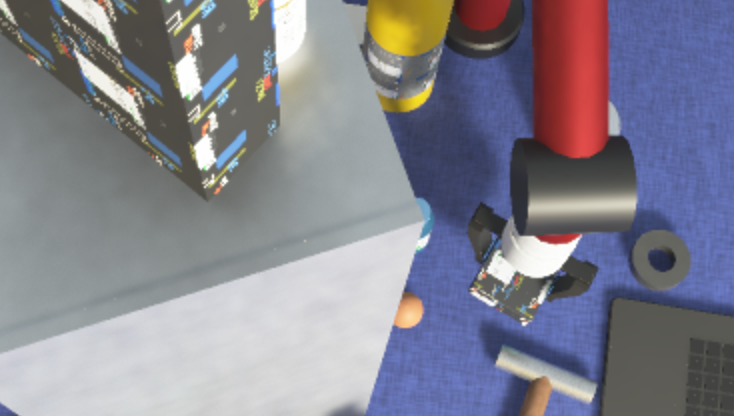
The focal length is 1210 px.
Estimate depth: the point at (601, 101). 38.2 in
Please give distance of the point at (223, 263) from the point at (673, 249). 34.0 in
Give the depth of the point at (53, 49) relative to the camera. 22.9 in
